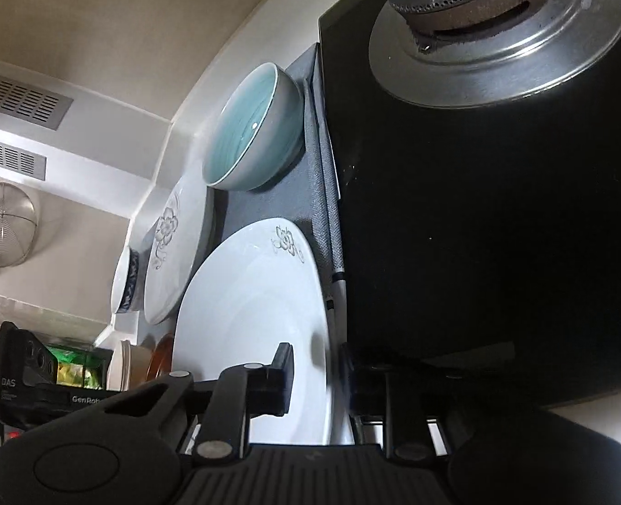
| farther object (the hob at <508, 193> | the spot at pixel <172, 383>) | the hob at <508, 193> |
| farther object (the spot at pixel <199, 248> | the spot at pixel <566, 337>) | the spot at pixel <199, 248> |
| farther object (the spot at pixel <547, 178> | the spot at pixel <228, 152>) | the spot at pixel <228, 152> |
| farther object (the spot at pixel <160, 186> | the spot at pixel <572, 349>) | the spot at pixel <160, 186> |
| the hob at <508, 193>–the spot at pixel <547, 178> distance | 2 cm |
